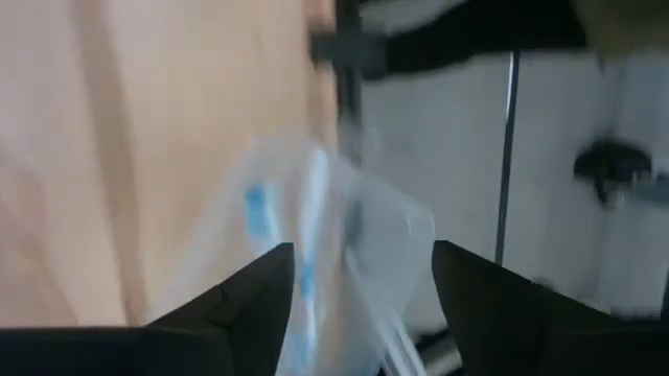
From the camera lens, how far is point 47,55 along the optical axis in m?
0.15

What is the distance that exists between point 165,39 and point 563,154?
2061 mm

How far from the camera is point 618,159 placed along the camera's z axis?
1.73 metres

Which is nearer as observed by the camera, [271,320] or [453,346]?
[271,320]

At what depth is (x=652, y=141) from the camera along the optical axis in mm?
2206

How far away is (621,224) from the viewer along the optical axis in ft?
7.45

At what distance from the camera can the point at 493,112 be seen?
144.4 centimetres

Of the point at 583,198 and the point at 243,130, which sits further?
the point at 583,198

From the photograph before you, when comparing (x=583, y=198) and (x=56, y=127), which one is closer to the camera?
(x=56, y=127)

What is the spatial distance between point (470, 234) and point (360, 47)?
1457 millimetres

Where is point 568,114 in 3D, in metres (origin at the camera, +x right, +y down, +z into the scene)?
(1.195, -0.398, 1.731)

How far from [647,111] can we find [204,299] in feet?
9.64

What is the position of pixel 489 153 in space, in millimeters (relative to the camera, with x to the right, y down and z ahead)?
(670, -168, 1477)

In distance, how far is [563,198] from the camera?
185.9 centimetres

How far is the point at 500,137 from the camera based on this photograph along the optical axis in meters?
1.50

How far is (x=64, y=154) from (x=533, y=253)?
6.807 feet

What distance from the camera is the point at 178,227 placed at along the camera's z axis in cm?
19.2
